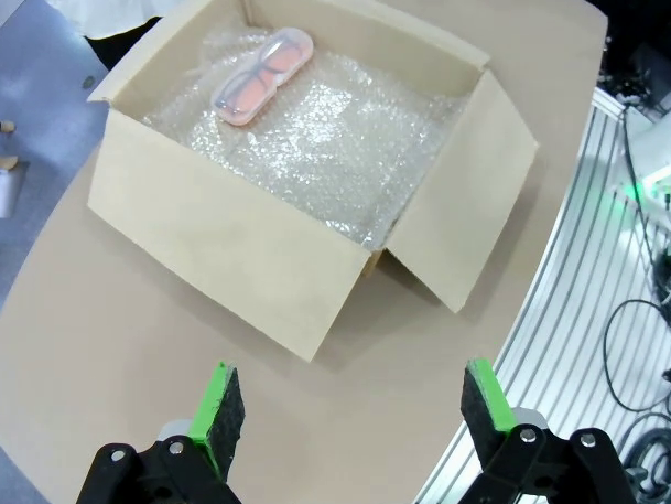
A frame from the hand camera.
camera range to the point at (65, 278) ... 44.1 cm
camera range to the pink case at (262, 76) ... 47.8 cm
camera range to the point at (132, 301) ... 43.3 cm
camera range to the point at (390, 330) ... 42.5 cm
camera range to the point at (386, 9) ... 43.6 cm
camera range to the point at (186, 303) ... 43.3 cm
